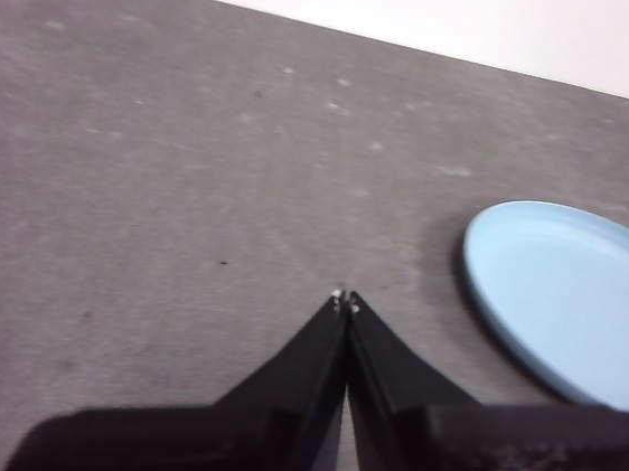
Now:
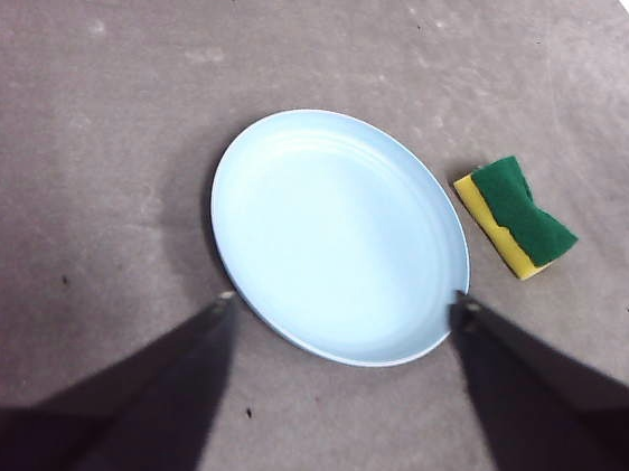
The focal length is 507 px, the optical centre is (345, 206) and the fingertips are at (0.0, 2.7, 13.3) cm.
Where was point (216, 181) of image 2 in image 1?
[467, 242]
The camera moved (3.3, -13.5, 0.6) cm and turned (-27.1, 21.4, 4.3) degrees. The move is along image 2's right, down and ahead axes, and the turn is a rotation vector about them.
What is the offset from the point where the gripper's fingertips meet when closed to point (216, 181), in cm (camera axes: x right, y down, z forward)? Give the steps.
In image 1: (467, 242)
Lens distortion: small
With the camera's turn undone = (467, 242) rotated by (27.1, -21.4, -4.3) degrees = (266, -13)
Parallax in y = -13 - 181 = -194 px
Pixels from centre = -13 - 206 = -219 px
Depth = (focal length · move down - pixels from centre · move ahead) / parallax = (507 · (-13.5) - (-219) · 0.6) / (-194) = (-6844.5 - (-131.4)) / (-194) = -6713.1 / (-194) = 34.6 cm
Right of the camera = (x - centre x) · depth / focal length = (216 - 345) · 34.6 / 507 = -8.8 cm
Down from the camera = (y - centre y) · depth / focal length = (181 - 206) · 34.6 / 507 = -1.7 cm
From the fingertips = (right, down, depth) - fingertips = (-8.8, -1.7, 34.6) - (0.0, 2.7, 13.3) = (-8.8, -4.4, 21.3) cm
Between the fingers? no
